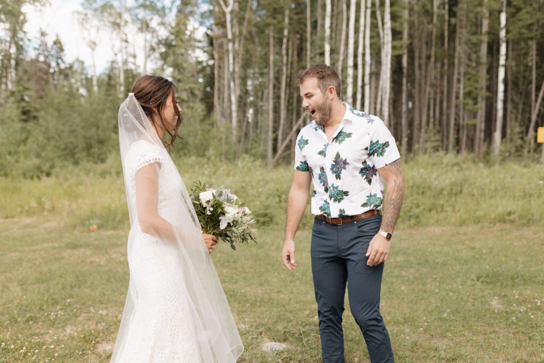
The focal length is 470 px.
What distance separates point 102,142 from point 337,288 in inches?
785

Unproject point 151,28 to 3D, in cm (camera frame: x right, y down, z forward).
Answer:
(-849, -1079, 3319)

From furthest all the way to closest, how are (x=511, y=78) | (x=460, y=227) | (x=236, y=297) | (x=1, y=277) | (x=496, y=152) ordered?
(x=511, y=78), (x=496, y=152), (x=460, y=227), (x=1, y=277), (x=236, y=297)

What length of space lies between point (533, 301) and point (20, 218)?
12560mm

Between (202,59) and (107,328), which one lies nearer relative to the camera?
(107,328)

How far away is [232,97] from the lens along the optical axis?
2447 cm

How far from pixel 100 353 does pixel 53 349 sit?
0.46 metres

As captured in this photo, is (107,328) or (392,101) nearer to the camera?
(107,328)

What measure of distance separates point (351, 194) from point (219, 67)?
100ft

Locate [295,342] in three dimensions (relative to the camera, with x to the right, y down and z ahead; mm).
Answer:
(233, 1623, 4746)

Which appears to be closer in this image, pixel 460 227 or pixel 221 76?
pixel 460 227

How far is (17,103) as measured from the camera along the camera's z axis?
2280 cm

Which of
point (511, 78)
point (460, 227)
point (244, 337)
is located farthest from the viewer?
point (511, 78)

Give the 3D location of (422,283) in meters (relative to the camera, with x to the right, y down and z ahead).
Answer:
(2.17, 1.47, 6.78)

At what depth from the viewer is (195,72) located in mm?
29094

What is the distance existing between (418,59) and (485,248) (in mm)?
25877

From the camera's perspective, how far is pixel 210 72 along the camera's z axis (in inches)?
1427

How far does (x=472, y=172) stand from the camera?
1282cm

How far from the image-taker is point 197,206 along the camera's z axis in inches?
128

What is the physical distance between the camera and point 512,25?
24516 mm

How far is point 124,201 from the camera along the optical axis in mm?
12680

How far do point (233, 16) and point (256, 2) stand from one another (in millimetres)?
3166

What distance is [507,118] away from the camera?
3053cm
